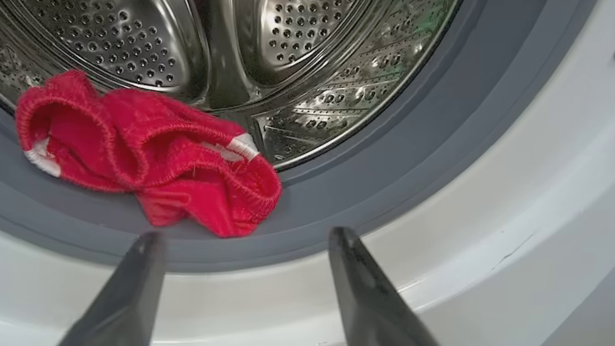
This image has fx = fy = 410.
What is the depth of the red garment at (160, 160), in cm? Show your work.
Physical span: about 13.9 cm
Opposite edges: (17, 104), (275, 206)
Apparent span = sqrt((275 - 17)^2 + (206 - 104)^2) = 277 px
Distance from the camera = focal length * physical span / apparent span = 410 * 13.9 / 277 = 20.6 cm
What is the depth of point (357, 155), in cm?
24.6
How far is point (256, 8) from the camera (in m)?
0.439
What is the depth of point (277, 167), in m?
0.276
